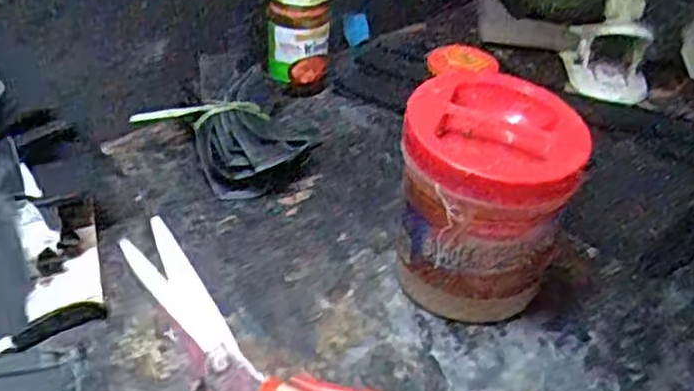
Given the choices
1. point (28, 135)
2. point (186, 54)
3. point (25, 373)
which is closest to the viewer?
point (25, 373)

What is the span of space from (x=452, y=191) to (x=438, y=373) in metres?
0.123

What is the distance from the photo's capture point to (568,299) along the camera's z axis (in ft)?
1.822

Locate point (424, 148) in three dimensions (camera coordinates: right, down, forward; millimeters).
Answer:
(48, -29, 473)

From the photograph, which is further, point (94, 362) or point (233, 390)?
point (94, 362)

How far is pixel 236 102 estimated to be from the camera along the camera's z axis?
67.3 centimetres

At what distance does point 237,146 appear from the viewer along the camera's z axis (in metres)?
0.632

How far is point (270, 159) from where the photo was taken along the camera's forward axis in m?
0.624

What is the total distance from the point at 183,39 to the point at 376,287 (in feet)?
1.090

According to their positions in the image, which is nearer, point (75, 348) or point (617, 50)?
point (75, 348)

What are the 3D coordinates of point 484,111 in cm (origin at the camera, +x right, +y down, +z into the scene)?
(9.2, -5.6, 50.7)

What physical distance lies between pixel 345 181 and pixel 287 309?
16.2cm

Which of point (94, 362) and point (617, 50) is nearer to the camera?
point (94, 362)

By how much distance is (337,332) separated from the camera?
52.3cm

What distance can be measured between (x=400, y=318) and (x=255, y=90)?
0.942 feet

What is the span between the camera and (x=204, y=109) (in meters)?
0.670

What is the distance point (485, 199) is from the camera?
45.7 cm

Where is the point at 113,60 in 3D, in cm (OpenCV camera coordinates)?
(-22.2, -12.8, 72.6)

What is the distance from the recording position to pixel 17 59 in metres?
0.501

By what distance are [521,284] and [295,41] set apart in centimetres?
34.9

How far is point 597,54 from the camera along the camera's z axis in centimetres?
84.5

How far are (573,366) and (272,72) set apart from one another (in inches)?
16.23

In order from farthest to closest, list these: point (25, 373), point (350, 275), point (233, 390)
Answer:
point (350, 275) > point (25, 373) > point (233, 390)
